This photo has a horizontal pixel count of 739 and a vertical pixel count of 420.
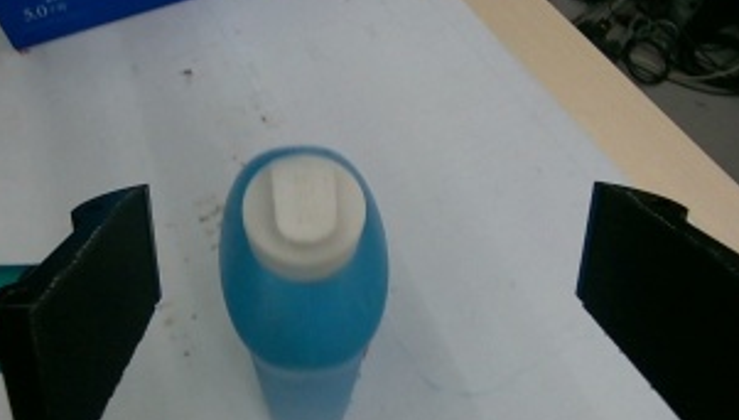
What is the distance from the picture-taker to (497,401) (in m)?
0.31

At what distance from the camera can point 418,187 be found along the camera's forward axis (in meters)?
0.37

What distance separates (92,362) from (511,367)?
282 millimetres

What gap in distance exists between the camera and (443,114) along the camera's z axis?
0.41 metres

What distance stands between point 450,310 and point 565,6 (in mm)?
1373

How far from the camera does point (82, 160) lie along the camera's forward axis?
351 millimetres

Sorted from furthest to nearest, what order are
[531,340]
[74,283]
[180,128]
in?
[180,128] > [531,340] > [74,283]

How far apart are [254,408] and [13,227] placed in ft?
0.64

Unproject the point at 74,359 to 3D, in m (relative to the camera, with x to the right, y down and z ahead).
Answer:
(-0.040, 0.020, 0.070)

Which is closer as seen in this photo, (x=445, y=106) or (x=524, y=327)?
(x=524, y=327)

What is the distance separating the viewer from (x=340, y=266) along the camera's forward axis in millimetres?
140

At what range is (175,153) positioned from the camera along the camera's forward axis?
0.36 meters

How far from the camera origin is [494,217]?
0.37 meters

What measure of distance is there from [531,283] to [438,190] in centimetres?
8.4

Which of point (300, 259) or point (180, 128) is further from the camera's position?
point (180, 128)

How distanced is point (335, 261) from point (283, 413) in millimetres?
131

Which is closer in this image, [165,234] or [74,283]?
[74,283]

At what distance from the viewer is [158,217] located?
1.109 ft

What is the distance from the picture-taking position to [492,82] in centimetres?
42.9

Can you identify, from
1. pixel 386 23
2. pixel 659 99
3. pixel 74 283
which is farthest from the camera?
pixel 659 99

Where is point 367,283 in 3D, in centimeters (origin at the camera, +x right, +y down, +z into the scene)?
(-0.1, 2.1, 15.3)

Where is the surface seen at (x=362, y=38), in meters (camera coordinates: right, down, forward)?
(-0.007, -0.143, 0.437)

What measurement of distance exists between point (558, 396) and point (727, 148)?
124.8 centimetres
